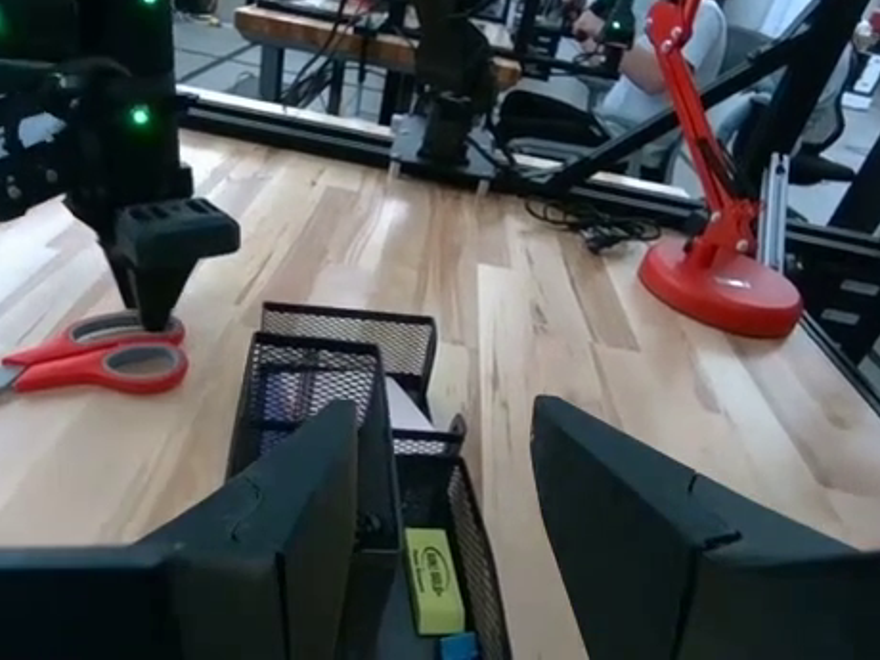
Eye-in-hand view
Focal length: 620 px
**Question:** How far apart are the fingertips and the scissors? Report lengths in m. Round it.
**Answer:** 0.31 m.

